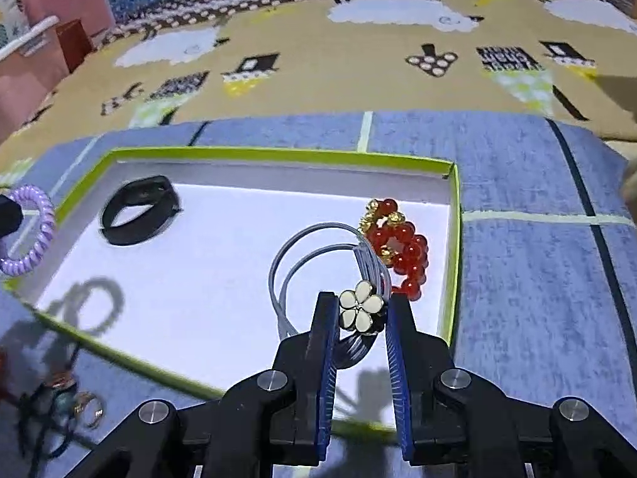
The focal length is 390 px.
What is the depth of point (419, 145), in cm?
27.9
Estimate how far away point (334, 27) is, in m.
0.718
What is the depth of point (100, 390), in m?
0.160
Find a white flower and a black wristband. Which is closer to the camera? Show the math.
White flower: pixel (363, 307), depth ~ 11.3 cm
Black wristband: pixel (153, 193), depth ~ 25.9 cm
Compare the depths: 11.3 < 25.9
Closer: white flower
